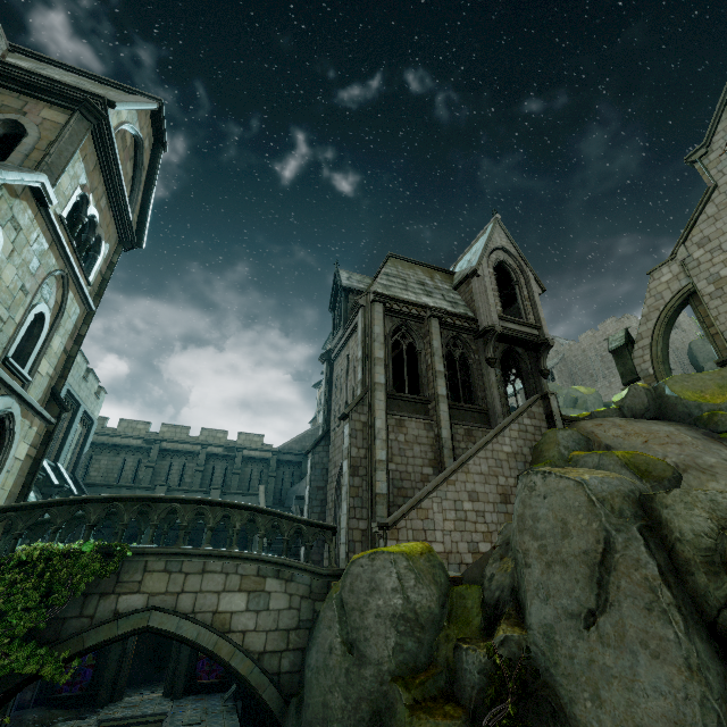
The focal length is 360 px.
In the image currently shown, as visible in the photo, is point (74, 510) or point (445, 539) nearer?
point (74, 510)

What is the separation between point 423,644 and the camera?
24.2 ft

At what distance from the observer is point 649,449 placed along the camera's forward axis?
505 inches

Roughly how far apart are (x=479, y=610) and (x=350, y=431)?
844cm

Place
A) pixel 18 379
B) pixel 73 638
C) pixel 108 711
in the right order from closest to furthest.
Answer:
1. pixel 73 638
2. pixel 18 379
3. pixel 108 711

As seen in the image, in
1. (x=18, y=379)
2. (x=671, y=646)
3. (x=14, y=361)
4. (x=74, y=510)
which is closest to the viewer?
(x=671, y=646)

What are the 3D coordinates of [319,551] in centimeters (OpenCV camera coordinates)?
(-227, 978, 1891)

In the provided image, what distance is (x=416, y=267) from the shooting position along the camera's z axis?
81.6ft

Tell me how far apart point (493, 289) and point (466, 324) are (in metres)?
3.15

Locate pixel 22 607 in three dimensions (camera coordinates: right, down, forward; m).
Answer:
(-6.95, 4.96, 7.40)

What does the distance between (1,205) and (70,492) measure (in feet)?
53.9

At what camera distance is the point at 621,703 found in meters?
5.17

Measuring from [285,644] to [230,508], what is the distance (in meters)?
3.59

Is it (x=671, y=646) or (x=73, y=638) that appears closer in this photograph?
(x=671, y=646)

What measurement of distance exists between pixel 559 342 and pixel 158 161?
205 ft

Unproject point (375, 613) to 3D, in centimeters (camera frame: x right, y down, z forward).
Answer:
(25, 535, 776)

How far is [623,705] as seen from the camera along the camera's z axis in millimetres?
5156

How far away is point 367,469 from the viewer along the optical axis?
579 inches

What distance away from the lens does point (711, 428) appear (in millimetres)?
13859

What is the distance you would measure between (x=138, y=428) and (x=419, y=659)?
28802mm

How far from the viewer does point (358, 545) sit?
1339cm

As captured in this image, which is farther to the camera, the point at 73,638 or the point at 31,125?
the point at 31,125

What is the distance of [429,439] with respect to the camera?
54.1ft
